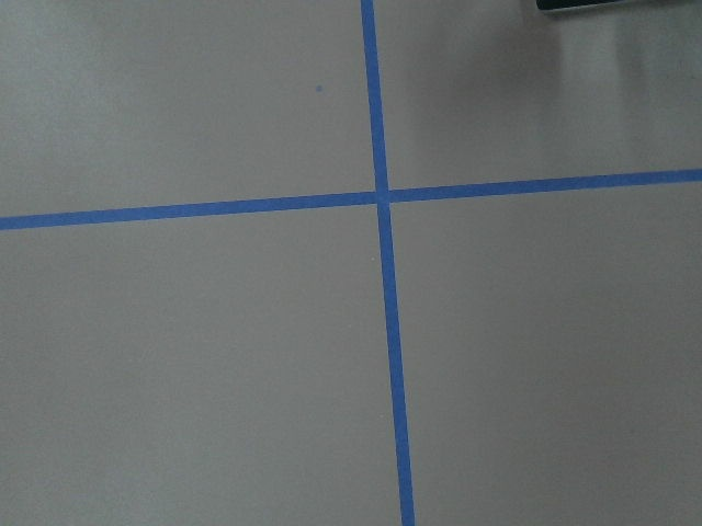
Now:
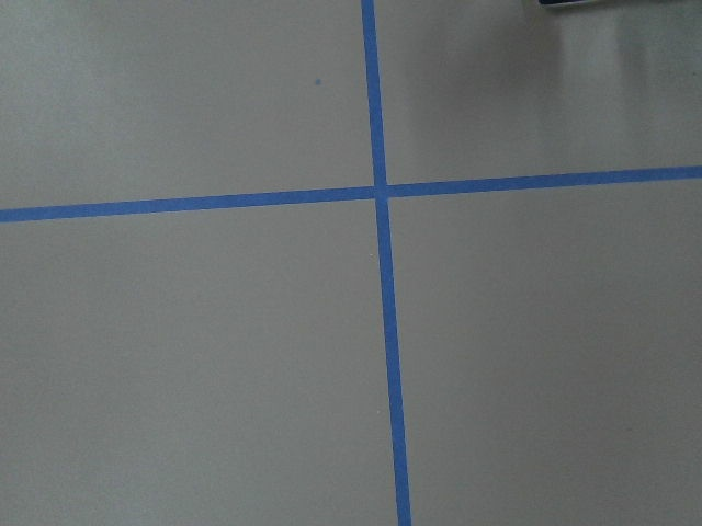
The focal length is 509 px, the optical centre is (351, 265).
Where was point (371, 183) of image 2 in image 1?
[372, 188]
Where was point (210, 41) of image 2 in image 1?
[211, 48]
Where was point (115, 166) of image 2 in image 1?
[118, 173]
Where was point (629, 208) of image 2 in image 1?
[629, 211]
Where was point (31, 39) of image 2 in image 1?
[33, 48]
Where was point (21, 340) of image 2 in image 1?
[26, 347]
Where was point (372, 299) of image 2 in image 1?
[374, 304]
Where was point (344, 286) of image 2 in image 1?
[347, 291]
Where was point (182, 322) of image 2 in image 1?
[186, 328]
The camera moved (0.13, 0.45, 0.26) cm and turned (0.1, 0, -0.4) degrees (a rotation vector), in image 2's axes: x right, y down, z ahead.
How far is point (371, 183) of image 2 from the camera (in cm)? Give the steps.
Same point in image 1: (372, 188)
Lens distortion: small
Corrected for the turn = (372, 188) rotated by (-0.1, 0, 0.4) degrees = (373, 189)
Shift in y = 189 − 183 = 6 px, too small to triangulate
Depth by eye ≈ 40.3 cm
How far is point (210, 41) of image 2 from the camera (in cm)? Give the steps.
Same point in image 1: (211, 48)
Lens distortion: small
Corrected for the turn = (211, 48) rotated by (-0.1, 0, 0.4) degrees = (213, 48)
Shift in y = 48 − 41 = 7 px, too small to triangulate
Depth by eye ≈ 41.0 cm
